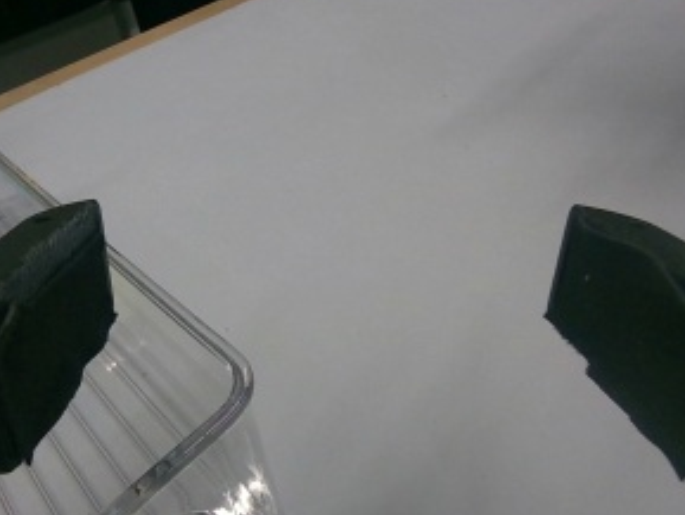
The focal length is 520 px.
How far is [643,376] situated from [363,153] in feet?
0.723

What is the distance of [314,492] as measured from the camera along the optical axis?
0.150m

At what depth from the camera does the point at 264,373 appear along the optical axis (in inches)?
7.13

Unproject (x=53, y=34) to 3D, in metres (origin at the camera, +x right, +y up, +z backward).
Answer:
(-0.921, 0.711, -1.540)

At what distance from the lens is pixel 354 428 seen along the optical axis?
0.164 m

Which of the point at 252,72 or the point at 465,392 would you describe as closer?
the point at 465,392

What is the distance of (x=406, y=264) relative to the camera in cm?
21.7

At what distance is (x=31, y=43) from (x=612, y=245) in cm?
187.0

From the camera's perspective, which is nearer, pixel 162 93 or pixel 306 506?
pixel 306 506

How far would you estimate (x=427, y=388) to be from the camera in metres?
0.174

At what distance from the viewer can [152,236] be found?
244mm

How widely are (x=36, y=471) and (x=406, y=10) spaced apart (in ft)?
1.435

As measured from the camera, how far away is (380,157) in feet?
0.923

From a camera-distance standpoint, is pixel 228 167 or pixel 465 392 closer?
pixel 465 392

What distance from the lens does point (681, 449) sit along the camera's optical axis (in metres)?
0.076

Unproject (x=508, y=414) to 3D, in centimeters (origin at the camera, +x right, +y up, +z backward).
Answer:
(5.1, -4.8, -16.5)

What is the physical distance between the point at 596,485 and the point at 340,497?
0.070 metres

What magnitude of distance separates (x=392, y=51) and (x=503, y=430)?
30.8 cm

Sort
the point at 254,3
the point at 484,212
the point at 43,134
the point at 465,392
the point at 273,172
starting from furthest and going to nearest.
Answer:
the point at 254,3, the point at 43,134, the point at 273,172, the point at 484,212, the point at 465,392

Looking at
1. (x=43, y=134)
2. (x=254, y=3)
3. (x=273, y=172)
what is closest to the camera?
(x=273, y=172)

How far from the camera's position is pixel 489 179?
0.849 ft

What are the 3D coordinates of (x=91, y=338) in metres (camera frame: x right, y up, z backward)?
(-0.043, -0.014, -0.085)

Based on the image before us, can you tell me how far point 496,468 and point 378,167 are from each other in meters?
0.164
